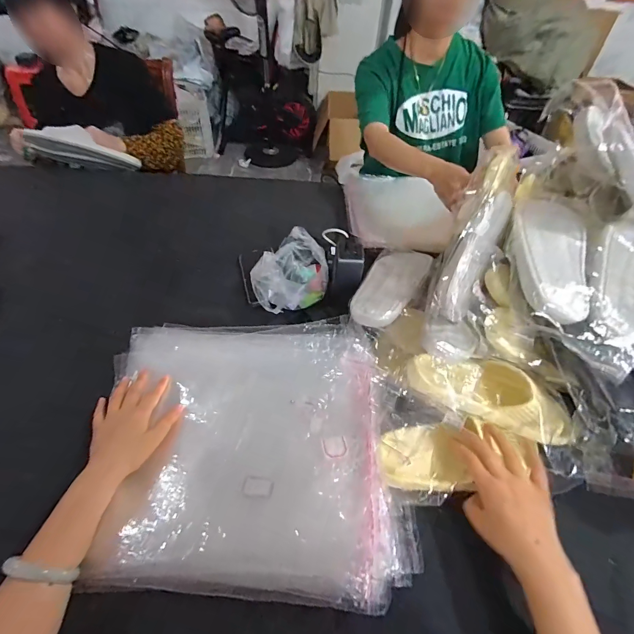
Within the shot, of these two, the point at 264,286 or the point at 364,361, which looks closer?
the point at 364,361

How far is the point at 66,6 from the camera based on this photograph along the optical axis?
107.7 centimetres

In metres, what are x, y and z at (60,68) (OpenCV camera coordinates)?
(-0.865, -0.837, 1.135)

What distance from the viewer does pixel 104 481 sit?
0.41 metres

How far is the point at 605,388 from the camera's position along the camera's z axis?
1.257ft

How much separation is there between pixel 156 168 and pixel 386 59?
0.83 metres

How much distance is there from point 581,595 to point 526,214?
52.4 centimetres

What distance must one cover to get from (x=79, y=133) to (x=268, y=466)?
1.14 meters

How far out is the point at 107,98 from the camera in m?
1.26

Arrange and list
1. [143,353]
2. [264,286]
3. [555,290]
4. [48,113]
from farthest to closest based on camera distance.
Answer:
[48,113]
[264,286]
[143,353]
[555,290]

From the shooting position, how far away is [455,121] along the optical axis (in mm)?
1005

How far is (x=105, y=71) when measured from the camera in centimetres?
121.3

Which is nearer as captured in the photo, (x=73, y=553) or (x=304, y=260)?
(x=73, y=553)

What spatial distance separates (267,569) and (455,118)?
1171mm

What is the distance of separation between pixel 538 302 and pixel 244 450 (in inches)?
16.98

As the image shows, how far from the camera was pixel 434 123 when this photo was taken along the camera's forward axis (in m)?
1.01

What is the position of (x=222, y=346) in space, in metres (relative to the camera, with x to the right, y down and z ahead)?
(-0.152, 0.047, 0.542)

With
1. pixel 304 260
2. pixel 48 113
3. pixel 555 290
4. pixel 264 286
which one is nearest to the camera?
pixel 555 290

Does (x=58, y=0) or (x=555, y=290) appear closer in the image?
(x=555, y=290)

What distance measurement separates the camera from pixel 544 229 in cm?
55.4

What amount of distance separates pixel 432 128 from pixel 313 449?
1.00 metres

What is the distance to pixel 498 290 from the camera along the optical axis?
526 millimetres

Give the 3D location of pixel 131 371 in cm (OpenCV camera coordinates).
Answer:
(-29.3, 8.6, 53.2)
